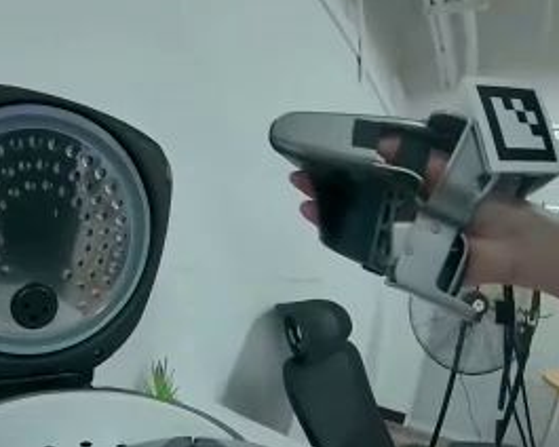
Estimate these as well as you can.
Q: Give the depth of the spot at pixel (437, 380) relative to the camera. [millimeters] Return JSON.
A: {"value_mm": 2338}
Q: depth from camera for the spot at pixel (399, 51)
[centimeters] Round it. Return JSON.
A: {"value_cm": 263}
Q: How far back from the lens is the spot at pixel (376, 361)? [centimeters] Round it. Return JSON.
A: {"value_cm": 226}
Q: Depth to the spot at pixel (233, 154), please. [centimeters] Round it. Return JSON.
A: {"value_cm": 73}
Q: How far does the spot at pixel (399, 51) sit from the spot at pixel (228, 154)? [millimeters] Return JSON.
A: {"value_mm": 2564}
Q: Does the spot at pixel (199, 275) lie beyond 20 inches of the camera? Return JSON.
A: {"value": true}
